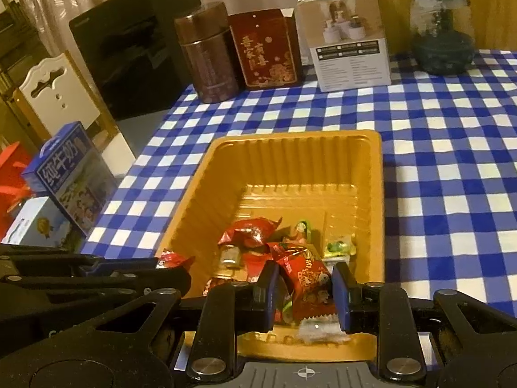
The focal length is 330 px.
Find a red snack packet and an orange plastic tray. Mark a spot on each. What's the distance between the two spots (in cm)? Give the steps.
Red snack packet: pixel (251, 232), depth ≈ 35.0 cm
Orange plastic tray: pixel (325, 178), depth ≈ 42.9 cm
Gap in the image plane ≈ 10.3 cm
Depth gap = 42.9 − 35.0 = 7.9 cm
Straight-line distance = √(gap in the image plane² + depth gap²) = √(10.3² + 7.9²) = 13.0 cm
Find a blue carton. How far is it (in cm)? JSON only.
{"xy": [67, 170], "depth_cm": 77.4}
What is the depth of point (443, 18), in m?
0.490
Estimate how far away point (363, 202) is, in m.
0.361
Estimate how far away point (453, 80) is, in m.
0.556
